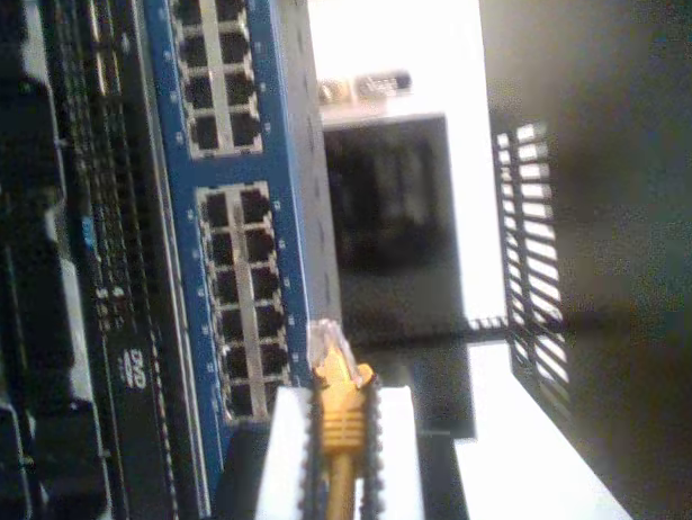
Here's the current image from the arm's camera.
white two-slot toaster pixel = not in this picture
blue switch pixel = <235, 212>
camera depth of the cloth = no cloth visible
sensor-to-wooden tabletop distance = can't see any wooden tabletop
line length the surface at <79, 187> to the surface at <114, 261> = 2.7 centimeters
